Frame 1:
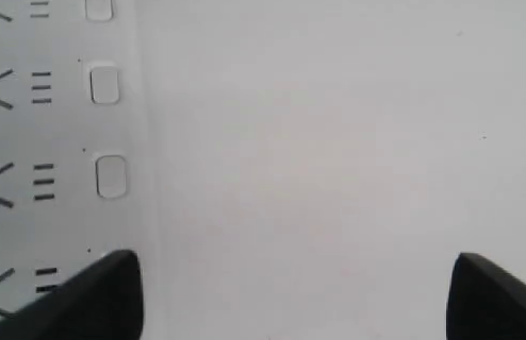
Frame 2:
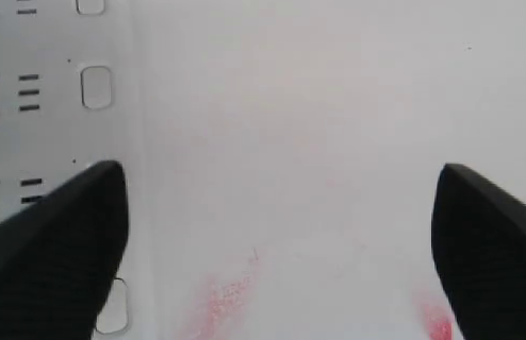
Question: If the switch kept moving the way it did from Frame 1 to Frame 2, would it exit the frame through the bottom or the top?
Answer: the top

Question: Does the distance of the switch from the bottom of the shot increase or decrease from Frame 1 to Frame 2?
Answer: increase

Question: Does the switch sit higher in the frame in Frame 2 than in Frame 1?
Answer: yes

